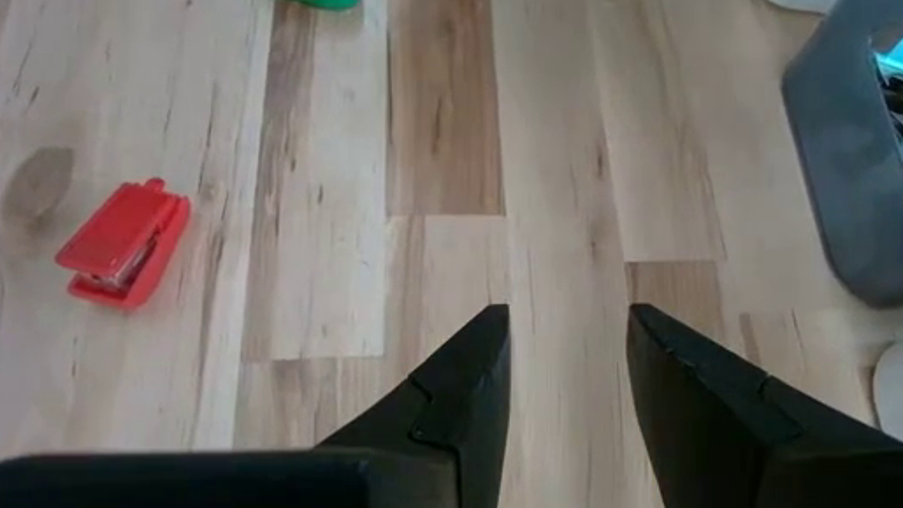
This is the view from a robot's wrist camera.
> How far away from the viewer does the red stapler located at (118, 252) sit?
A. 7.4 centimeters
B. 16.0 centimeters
B
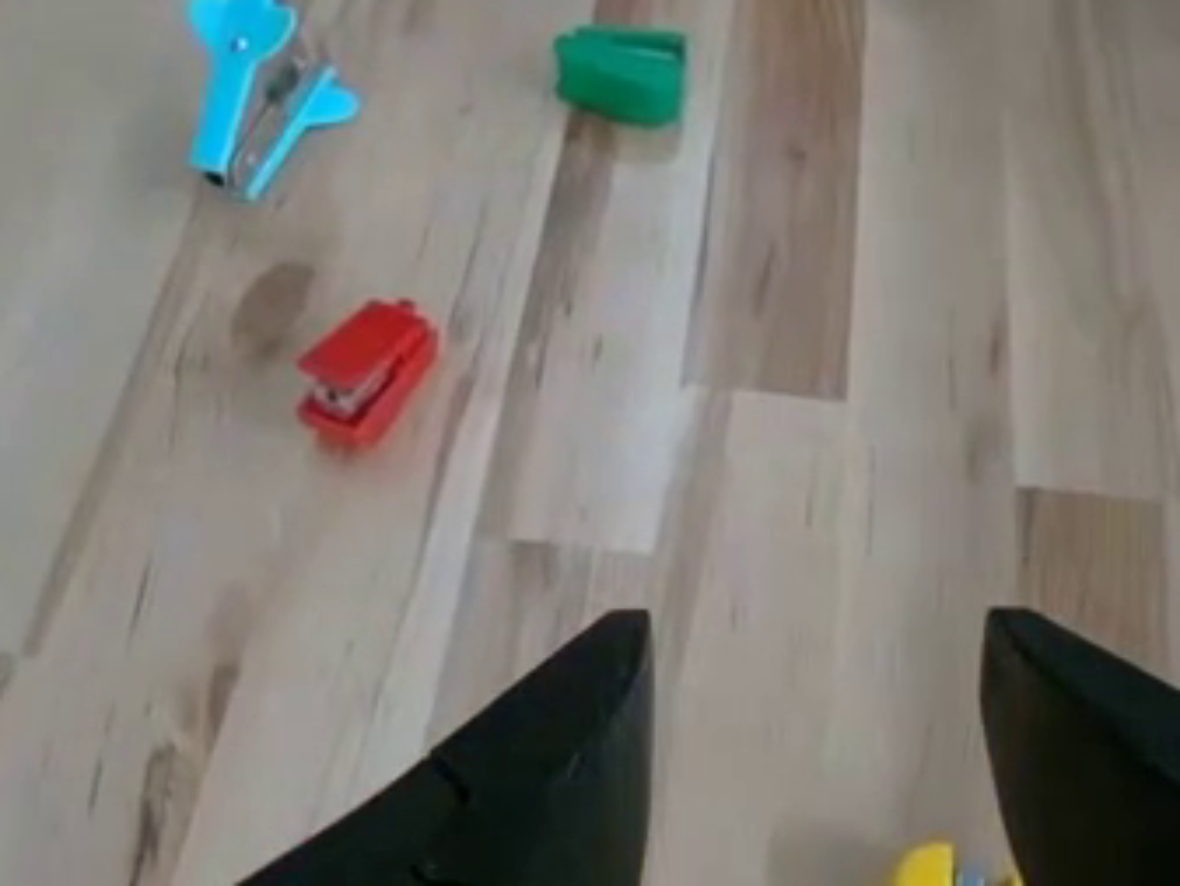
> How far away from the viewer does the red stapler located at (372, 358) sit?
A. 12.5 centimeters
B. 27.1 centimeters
B
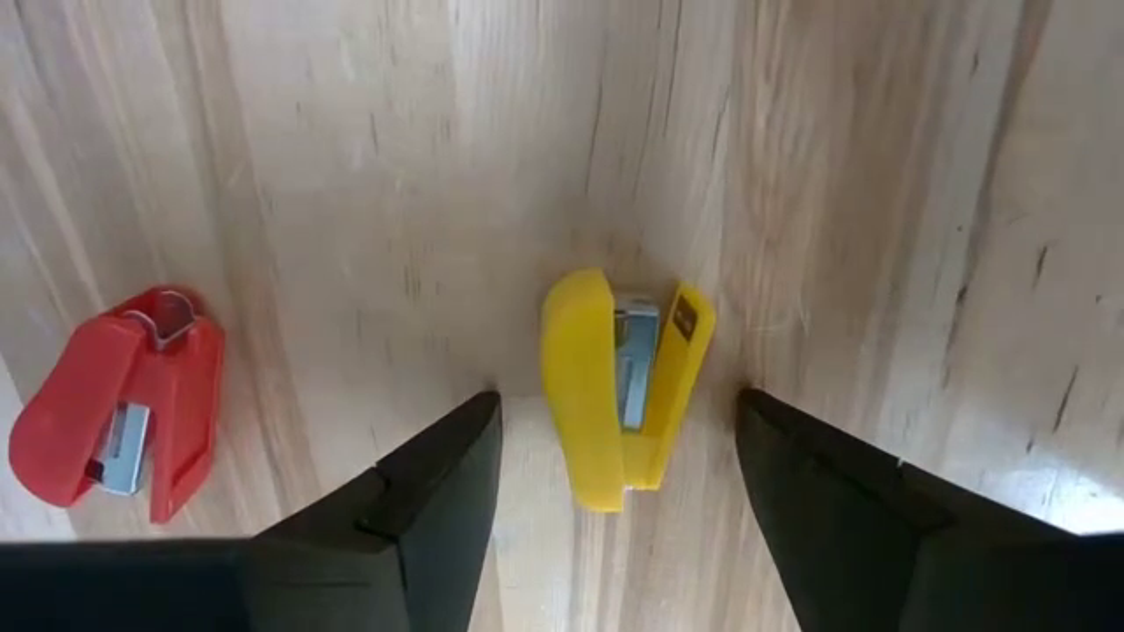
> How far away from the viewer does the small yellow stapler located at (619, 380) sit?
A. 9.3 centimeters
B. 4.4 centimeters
A
